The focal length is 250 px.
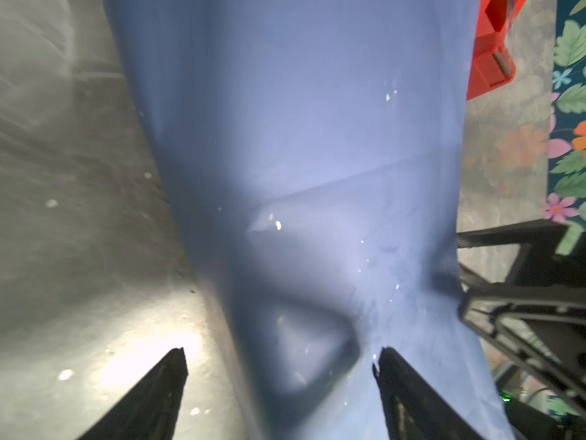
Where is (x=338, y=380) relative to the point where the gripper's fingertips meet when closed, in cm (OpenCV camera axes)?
(2.2, 0.9, 0.6)

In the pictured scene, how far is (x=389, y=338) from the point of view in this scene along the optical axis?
0.111 meters

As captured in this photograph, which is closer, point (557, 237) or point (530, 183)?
point (557, 237)

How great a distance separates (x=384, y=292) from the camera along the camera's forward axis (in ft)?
0.341

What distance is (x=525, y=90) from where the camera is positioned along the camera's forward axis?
0.419m

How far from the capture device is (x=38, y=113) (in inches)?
4.07

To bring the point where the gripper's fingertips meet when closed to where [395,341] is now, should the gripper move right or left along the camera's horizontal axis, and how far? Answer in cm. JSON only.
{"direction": "right", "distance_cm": 5.1}

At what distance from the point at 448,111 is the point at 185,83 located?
107mm

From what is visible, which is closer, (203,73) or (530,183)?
(203,73)

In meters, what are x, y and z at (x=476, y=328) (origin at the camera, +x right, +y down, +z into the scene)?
(0.086, 0.048, 0.118)

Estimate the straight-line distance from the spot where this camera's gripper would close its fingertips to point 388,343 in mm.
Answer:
50

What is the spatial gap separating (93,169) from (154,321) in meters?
0.079

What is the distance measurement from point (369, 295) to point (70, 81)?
158mm

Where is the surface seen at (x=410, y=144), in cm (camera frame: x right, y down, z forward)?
(4.5, -2.7, 9.6)

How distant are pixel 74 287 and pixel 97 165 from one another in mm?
55

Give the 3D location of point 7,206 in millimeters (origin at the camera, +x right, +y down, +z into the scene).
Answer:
(-121, -6, 99)

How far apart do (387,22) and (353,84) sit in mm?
24

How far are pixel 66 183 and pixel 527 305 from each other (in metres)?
0.214

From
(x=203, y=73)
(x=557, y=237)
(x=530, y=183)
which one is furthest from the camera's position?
(x=530, y=183)

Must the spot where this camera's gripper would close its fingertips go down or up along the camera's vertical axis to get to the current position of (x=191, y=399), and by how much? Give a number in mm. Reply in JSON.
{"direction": "down", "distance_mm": 48}

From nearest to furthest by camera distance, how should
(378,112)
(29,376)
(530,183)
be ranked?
(378,112) < (29,376) < (530,183)

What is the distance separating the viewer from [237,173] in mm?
67

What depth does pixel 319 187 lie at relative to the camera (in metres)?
0.076

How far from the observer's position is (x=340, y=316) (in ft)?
0.310

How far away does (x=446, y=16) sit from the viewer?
9.9 centimetres

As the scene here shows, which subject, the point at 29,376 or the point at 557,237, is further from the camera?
the point at 557,237

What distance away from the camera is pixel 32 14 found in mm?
101
